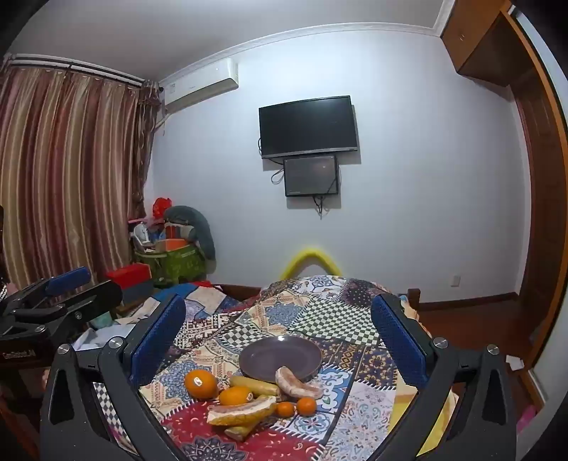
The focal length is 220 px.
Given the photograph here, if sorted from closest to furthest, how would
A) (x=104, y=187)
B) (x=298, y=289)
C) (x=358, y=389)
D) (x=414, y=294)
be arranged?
(x=358, y=389) → (x=298, y=289) → (x=414, y=294) → (x=104, y=187)

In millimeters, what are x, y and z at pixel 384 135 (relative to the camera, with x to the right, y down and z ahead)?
(782, -727, 1354)

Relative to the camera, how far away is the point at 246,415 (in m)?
0.246

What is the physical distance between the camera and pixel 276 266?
1.807 m

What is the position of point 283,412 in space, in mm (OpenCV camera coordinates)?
(11, 300, 284)

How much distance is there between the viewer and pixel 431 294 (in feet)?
4.699

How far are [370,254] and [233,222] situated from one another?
114.7cm

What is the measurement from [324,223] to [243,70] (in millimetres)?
1574

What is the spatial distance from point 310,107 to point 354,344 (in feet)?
5.064

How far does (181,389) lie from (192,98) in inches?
89.47

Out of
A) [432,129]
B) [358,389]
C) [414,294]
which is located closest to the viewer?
[358,389]

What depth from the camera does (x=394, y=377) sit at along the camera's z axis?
13.74 inches

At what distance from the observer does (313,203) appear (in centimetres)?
162.2

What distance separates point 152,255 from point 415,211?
2106 mm

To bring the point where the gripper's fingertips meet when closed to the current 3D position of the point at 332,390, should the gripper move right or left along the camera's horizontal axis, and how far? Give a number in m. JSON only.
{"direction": "right", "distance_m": 0.106}

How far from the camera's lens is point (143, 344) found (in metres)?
0.069

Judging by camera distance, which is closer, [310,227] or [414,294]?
[414,294]

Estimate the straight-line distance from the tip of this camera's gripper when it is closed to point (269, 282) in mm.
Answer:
1764

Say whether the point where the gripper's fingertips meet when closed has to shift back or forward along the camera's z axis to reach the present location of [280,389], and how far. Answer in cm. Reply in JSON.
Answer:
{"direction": "forward", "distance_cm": 21.5}

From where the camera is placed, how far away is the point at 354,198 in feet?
4.973

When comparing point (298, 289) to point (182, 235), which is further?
point (182, 235)

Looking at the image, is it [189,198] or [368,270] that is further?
[189,198]

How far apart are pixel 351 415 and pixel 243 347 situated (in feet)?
1.066

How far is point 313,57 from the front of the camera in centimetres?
137.7

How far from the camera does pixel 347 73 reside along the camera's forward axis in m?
1.332

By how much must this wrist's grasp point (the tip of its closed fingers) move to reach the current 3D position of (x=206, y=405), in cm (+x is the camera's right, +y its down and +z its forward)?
(-13.6, 28.4, 17.7)

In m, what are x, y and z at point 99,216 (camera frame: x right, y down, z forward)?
(-1.562, -0.168, 1.454)
